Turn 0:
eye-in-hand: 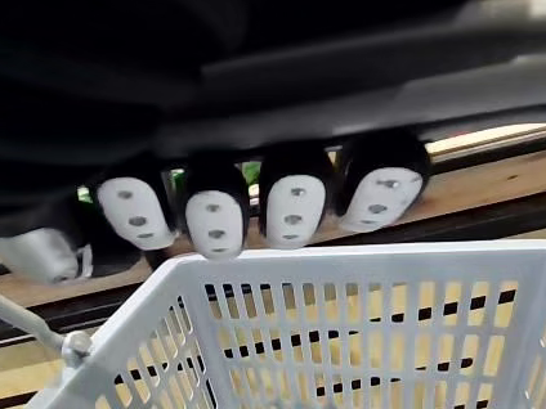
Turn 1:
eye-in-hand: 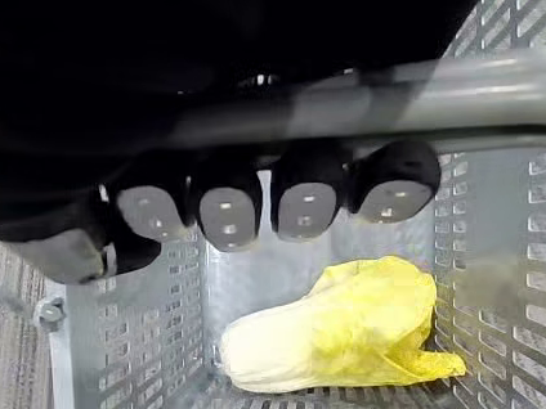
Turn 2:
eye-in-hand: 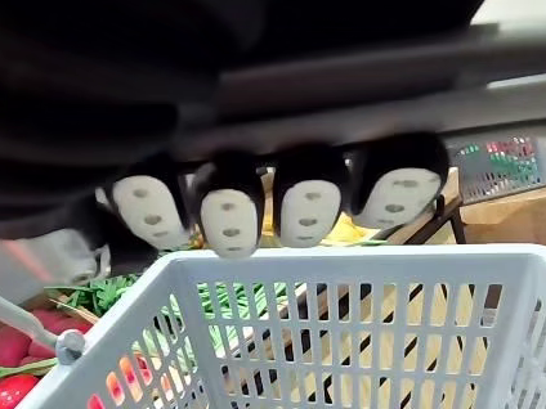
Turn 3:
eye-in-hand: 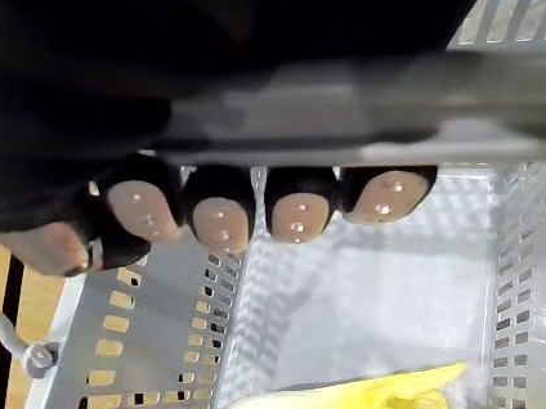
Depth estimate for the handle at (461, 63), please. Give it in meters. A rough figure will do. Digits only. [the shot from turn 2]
0.07
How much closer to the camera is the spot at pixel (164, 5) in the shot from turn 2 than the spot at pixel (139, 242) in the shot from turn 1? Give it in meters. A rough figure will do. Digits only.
0.05
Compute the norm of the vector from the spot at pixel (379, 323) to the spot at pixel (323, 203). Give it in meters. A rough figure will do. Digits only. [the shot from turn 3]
0.23
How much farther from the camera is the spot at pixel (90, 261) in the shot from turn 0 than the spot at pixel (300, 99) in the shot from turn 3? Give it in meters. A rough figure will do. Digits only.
0.02
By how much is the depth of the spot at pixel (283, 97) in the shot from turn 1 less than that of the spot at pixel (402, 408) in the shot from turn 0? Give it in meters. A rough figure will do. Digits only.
0.24
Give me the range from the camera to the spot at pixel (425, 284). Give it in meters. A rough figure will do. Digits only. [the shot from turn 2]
0.28
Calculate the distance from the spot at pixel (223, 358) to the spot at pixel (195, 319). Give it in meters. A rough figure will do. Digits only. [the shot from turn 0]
0.05
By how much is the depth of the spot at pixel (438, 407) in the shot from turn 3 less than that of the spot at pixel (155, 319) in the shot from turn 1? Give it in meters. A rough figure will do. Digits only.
0.05
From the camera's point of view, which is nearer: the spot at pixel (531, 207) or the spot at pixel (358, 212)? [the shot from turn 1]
spot at pixel (358, 212)
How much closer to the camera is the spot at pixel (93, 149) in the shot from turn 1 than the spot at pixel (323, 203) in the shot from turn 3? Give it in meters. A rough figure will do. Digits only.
0.02
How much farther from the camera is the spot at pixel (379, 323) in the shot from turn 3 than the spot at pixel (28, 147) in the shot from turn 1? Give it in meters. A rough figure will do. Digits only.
0.23
